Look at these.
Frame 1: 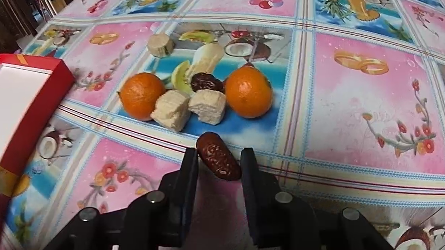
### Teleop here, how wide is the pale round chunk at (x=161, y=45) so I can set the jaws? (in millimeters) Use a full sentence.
The physical width of the pale round chunk at (x=161, y=45) comes out to 24 mm.

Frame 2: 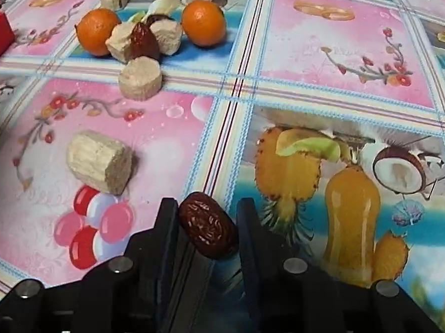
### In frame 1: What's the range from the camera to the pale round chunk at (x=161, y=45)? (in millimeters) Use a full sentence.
From the lens, the pale round chunk at (x=161, y=45) is about 196 mm away.

